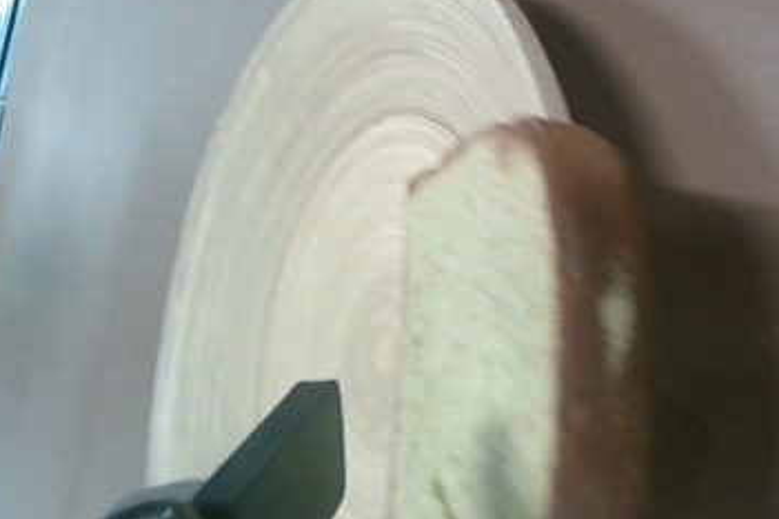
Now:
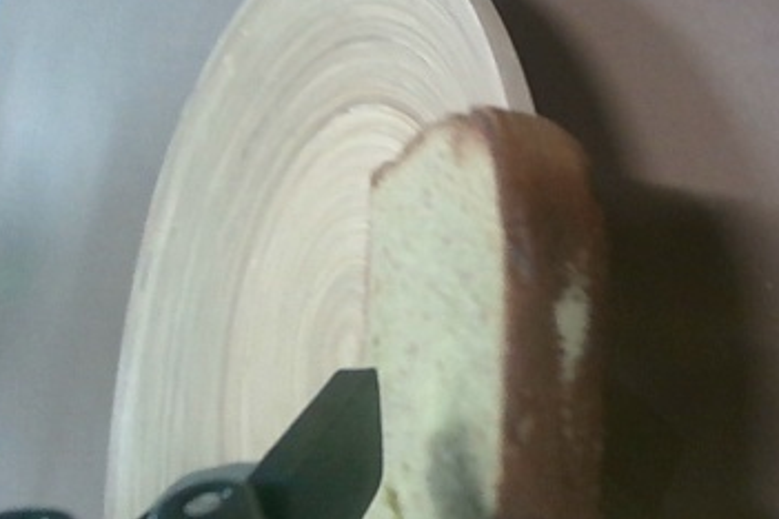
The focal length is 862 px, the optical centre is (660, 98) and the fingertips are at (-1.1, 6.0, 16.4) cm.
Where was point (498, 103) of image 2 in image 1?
[537, 113]
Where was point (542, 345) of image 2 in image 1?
[591, 339]
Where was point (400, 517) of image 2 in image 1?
[448, 507]
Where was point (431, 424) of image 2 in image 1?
[479, 417]
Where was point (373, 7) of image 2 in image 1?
[407, 22]
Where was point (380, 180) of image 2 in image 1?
[418, 188]
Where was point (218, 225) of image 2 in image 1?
[253, 233]
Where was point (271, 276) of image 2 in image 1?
[306, 281]
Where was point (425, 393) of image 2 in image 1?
[471, 388]
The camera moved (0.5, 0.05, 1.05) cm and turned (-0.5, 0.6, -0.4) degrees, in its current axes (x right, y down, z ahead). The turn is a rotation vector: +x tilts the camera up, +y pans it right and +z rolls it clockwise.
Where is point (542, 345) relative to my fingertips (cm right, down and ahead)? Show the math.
Same point in image 1: (591, 339)
Lens distortion: small
Without the rotation = (591, 339) rotated by (0.5, -0.6, 0.4) degrees = (580, 331)
Disparity in x = 580 - 542 = 38 px
Pixels from centre = 580 - 660 = -80 px
Depth = (focal length × move right - pixels from centre × move ahead) / disparity = (862 × 0.5 - (-80) × 1.05) / 38 = (431 - (-84)) / 38 = 515 / 38 = 13.6 cm
Right of the camera = (x - centre x) × depth / focal length = (542 - 660) × 13.6 / 862 = -1.9 cm
Down from the camera = (y - centre y) × depth / focal length = (345 - 98) × 13.6 / 862 = 3.9 cm
From the fingertips = (right, down, depth) - fingertips = (-1.9, 3.9, 13.6) - (-1.1, 6.0, 16.4) = (-0.8, -2.1, -2.8) cm
Is that point where the fingertips would close? no
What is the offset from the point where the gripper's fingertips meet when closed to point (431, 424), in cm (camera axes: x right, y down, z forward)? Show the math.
Same point in image 1: (479, 417)
Lens distortion: small
Without the rotation = (479, 417) rotated by (0.5, -0.6, 0.4) degrees = (468, 408)
Disparity in x = 468 - 431 = 37 px
Pixels from centre = 468 - 660 = -192 px
Depth = (focal length × move right - pixels from centre × move ahead) / disparity = (862 × 0.5 - (-192) × 1.05) / 37 = (431 - (-201.6)) / 37 = 632.6 / 37 = 17.1 cm
Right of the camera = (x - centre x) × depth / focal length = (431 - 660) × 17.1 / 862 = -4.5 cm
Down from the camera = (y - centre y) × depth / focal length = (424 - 98) × 17.1 / 862 = 6.5 cm
From the fingertips = (right, down, depth) - fingertips = (-4.5, 6.5, 17.1) - (-1.1, 6.0, 16.4) = (-3.4, 0.5, 0.7) cm
Is that point where the fingertips would close? maybe
